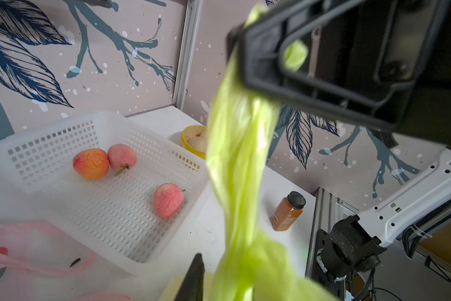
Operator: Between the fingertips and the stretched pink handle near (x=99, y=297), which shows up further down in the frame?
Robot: the stretched pink handle near (x=99, y=297)
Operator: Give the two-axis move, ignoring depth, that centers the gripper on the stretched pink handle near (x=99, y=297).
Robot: 7.4 inches to the left / 8.9 inches down
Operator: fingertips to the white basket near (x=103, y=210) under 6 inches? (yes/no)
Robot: no
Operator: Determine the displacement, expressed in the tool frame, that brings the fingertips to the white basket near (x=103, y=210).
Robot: 9.6 inches to the left / 7.1 inches down / 9.1 inches forward
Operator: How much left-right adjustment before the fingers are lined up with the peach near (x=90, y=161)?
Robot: 11.0 inches to the left
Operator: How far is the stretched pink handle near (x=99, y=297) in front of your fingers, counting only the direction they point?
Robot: about 3.9 inches
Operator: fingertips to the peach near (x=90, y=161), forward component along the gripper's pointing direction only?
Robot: about 11.2 inches
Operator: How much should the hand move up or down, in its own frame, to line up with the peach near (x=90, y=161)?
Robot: 3.9 inches down
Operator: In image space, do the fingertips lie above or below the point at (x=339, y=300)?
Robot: above
